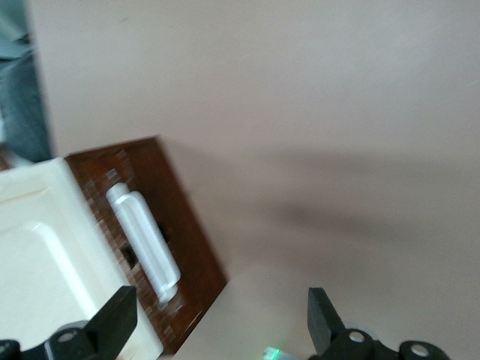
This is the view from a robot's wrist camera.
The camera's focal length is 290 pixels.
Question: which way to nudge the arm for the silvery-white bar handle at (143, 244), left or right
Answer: left

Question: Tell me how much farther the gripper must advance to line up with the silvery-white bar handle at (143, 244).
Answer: approx. 296 mm

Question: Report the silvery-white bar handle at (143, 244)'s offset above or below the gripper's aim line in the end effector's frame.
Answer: down: 95 mm

